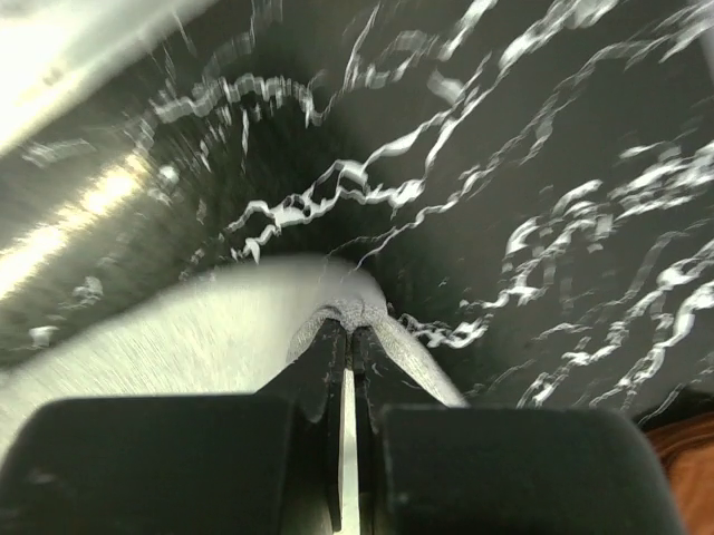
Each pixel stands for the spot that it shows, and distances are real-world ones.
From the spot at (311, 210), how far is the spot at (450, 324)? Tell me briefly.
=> I get 121 mm.
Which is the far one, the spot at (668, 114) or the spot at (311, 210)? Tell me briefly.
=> The spot at (668, 114) is further away.
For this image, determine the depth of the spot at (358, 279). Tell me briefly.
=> That's 263 mm.
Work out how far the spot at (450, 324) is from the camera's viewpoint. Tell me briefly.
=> Looks like 290 mm.
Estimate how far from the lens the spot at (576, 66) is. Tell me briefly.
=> Roughly 272 mm.
